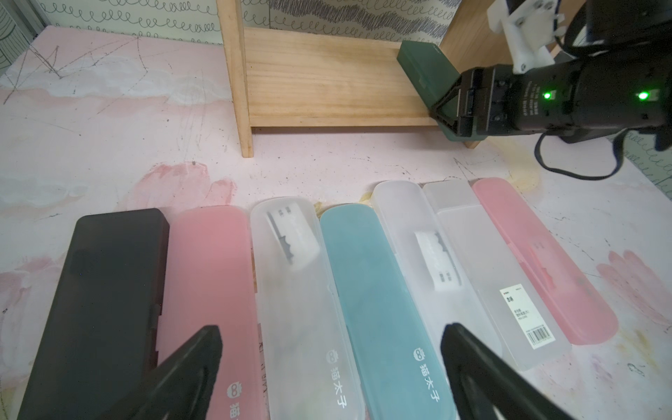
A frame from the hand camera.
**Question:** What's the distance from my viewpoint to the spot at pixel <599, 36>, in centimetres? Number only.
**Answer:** 16.8

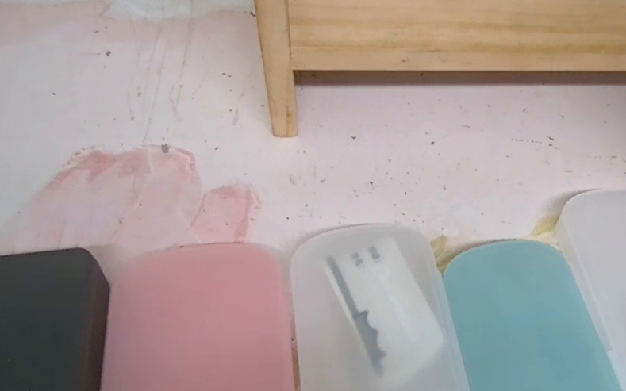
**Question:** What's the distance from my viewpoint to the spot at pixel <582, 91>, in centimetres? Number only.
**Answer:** 37.7

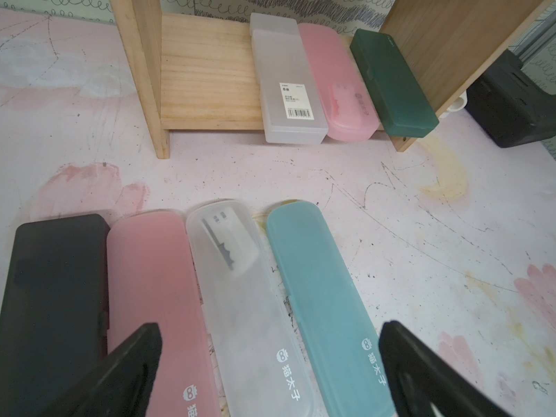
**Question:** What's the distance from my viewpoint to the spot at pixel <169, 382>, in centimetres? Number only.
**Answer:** 19.2

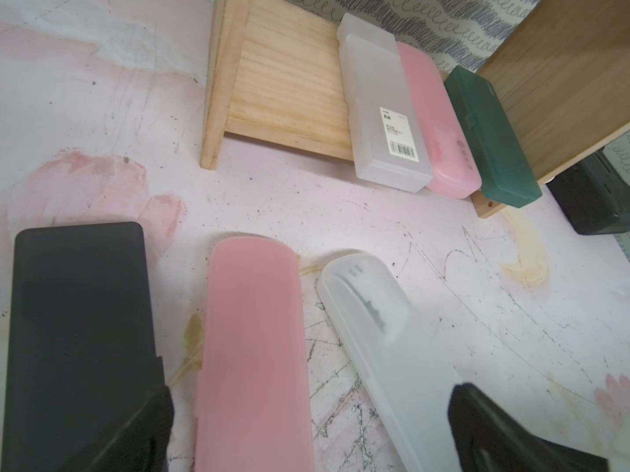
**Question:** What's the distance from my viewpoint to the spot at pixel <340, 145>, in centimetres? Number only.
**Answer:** 27.9

